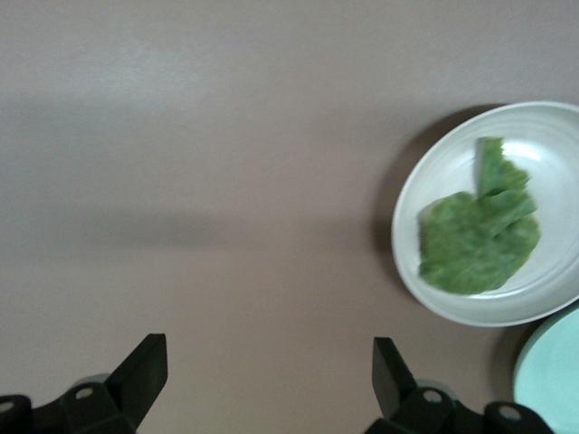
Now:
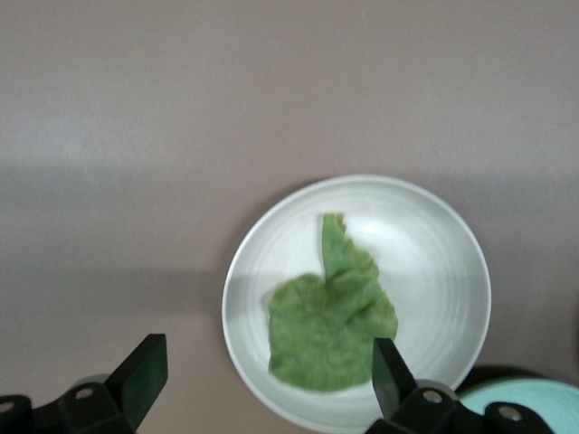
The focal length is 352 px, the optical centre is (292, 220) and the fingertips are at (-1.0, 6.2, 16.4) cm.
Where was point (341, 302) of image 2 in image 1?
[496, 216]
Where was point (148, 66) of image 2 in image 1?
out of view
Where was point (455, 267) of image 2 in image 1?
out of view
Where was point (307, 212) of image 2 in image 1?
[467, 138]
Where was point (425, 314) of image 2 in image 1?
[563, 230]
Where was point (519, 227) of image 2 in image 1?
out of view
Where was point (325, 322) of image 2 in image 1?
[478, 234]
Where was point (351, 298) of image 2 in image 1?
[507, 214]
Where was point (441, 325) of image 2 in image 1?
[574, 240]
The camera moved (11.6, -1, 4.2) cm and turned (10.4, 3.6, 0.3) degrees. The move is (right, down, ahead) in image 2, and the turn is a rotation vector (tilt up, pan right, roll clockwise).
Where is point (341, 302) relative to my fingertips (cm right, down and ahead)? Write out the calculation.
In image 1: (496, 216)
Lens distortion: small
With the camera's turn undone = (496, 216) rotated by (-10.4, -3.6, -0.3) degrees = (470, 279)
Parallax in x = 470 - 341 = 129 px
Pixels from centre = 470 - 292 = 178 px
Depth = (focal length · move right - pixels from centre · move ahead) / parallax = (352 · 11.6 - 178 · 4.2) / 129 = (4083.2 - 747.6) / 129 = 3335.6 / 129 = 25.9 cm
Right of the camera = (x - centre x) · depth / focal length = (341 - 292) · 25.9 / 352 = 3.6 cm
Down from the camera = (y - centre y) · depth / focal length = (302 - 220) · 25.9 / 352 = 6.0 cm
From the fingertips = (right, down, depth) - fingertips = (3.6, 6.0, 25.9) - (-1.0, 6.2, 16.4) = (4.6, -0.2, 9.5) cm
Would the fingertips close on that exact spot? no
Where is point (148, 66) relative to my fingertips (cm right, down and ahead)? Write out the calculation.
In image 1: out of view, so can't triangulate
Depth ≈ 25.0 cm
Right of the camera ≈ -10.3 cm
Down from the camera ≈ -11.1 cm
From the fingertips = (right, down, depth) - fingertips = (-10.3, -11.1, 25.0) - (-1.0, 6.2, 16.4) = (-9.3, -17.3, 8.6) cm
Would the fingertips close on that exact spot? no
